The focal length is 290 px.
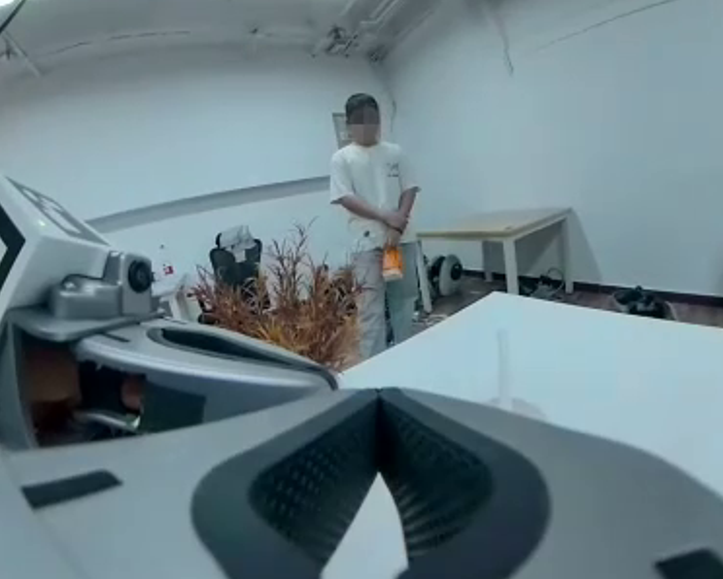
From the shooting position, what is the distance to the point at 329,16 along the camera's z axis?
2.493 meters

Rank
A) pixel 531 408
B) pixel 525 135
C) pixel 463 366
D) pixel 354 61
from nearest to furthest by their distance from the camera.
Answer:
pixel 531 408 < pixel 463 366 < pixel 525 135 < pixel 354 61

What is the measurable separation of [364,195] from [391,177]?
0.169 m

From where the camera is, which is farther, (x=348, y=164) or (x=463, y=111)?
(x=463, y=111)

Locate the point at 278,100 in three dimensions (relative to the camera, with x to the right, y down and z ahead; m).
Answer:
(-0.974, -2.138, 2.864)

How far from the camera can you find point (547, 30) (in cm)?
158.7

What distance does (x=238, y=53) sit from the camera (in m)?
2.521

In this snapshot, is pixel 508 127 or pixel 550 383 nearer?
pixel 550 383

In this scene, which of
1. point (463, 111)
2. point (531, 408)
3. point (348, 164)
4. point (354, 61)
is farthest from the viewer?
point (354, 61)

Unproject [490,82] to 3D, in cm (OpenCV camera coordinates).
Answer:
(125.0, -196.5, 223.9)

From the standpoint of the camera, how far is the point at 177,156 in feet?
8.252

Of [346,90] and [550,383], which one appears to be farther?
[346,90]

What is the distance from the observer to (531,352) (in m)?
0.499

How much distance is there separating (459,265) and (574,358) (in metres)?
2.474

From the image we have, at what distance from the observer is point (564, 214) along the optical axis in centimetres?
201.2

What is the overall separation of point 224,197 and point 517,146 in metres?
2.981

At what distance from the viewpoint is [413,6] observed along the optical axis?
242.7cm

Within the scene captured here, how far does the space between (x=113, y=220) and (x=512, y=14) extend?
13.948ft

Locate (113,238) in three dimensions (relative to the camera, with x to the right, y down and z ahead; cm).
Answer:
(-243.0, -42.4, 236.8)

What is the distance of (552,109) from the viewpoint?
1884mm

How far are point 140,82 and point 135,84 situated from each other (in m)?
0.064

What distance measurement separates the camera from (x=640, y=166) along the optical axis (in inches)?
59.19

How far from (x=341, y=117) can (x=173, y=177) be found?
2.074 meters
